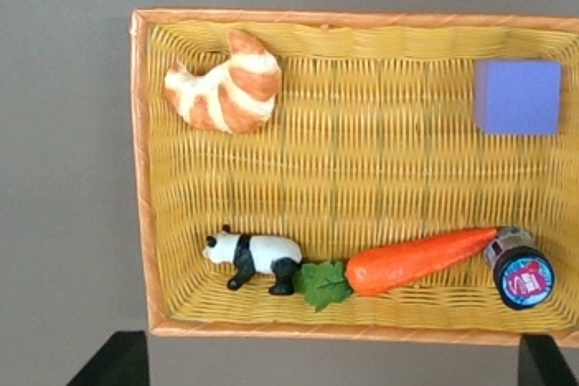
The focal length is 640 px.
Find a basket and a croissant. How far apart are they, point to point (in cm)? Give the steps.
Basket: at (370, 157), depth ≈ 60.1 cm
Croissant: at (233, 98), depth ≈ 54.8 cm
Gap in the image plane ≈ 12.8 cm
Depth gap = 60.1 - 54.8 = 5.3 cm
Total distance = √(gap in the image plane² + depth gap²) = √(12.8² + 5.3²) = 13.9 cm
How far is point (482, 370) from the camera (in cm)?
62.7
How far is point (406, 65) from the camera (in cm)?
59.2
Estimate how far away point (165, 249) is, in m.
0.572
